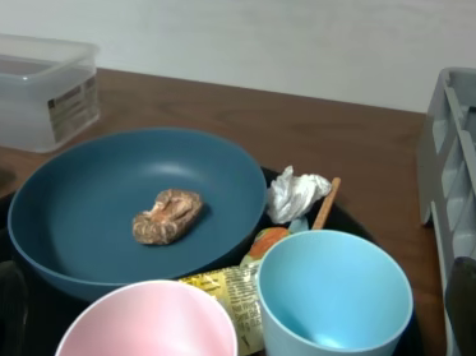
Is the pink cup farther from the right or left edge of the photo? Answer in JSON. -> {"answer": "right"}
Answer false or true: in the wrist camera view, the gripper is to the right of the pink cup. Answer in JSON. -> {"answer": "true"}
